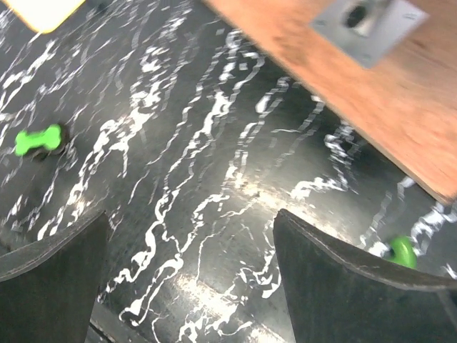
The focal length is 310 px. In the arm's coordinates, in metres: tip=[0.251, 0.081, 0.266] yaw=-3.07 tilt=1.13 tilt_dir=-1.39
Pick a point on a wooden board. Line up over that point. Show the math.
Wooden board: at (418, 103)
Where the gripper would land: (231, 236)
Gap right in the picture ~ 0.228 m
Gap up in the picture ~ 0.148 m
Picture right, in the arm's axes = (cos(yaw), sin(yaw)) = (cos(-3.07), sin(-3.07)) = (-0.997, -0.072)
Picture up, in the arm's axes = (-sin(yaw), cos(yaw)) = (0.072, -0.997)
Move = gap right * picture right + gap up * picture up = 0.228 * (-0.997, -0.072) + 0.148 * (0.072, -0.997) = (-0.217, -0.164) m
Goal = tip + move = (0.251, 0.081) + (-0.217, -0.164) = (0.034, -0.083) m
Distance to move = sqrt((-0.217)**2 + (-0.164)**2) = 0.272 m
Already lined up (within 0.02 m)? 0.272 >= 0.02, so no
